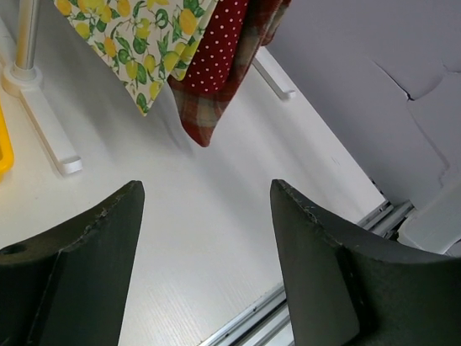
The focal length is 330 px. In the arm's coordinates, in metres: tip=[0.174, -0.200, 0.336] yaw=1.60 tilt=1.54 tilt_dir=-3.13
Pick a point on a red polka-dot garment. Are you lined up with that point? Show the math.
Red polka-dot garment: at (209, 71)
Going straight down, the gripper lands at: (96, 317)
Offset right in the image ≈ 0.059 m
Offset up in the image ≈ 0.247 m
Image right, in the arm's axes = (cos(yaw), sin(yaw)) = (cos(1.60), sin(1.60)) = (-0.029, 1.000)
Image up, in the arm's axes = (-sin(yaw), cos(yaw)) = (-1.000, -0.029)
Move = offset right × image right + offset up × image up = 0.059 × (-0.029, 1.000) + 0.247 × (-1.000, -0.029) = (-0.249, 0.052) m
New position = tip + move = (0.174, -0.200) + (-0.249, 0.052) = (-0.075, -0.148) m
Distance to move = √((-0.249)² + 0.052²) = 0.254 m
Lined up (within 0.02 m)? 0.254 ≥ 0.02, so no
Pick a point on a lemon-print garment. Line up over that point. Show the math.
Lemon-print garment: at (139, 1)
Going straight down, the gripper lands at: (96, 317)
Offset right in the image ≈ -0.044 m, after correcting for the viewing angle (in raw pixels, the point is right of the landing spot)
Offset up in the image ≈ 0.255 m
Image right, in the arm's axes = (cos(yaw), sin(yaw)) = (cos(1.60), sin(1.60)) = (-0.029, 1.000)
Image up, in the arm's axes = (-sin(yaw), cos(yaw)) = (-1.000, -0.029)
Move = offset right × image right + offset up × image up = -0.044 × (-0.029, 1.000) + 0.255 × (-1.000, -0.029) = (-0.254, -0.051) m
New position = tip + move = (0.174, -0.200) + (-0.254, -0.051) = (-0.080, -0.251) m
Distance to move = √((-0.254)² + (-0.051)²) = 0.259 m
Lined up before the move (within 0.02 m)? 0.259 ≥ 0.02, so no
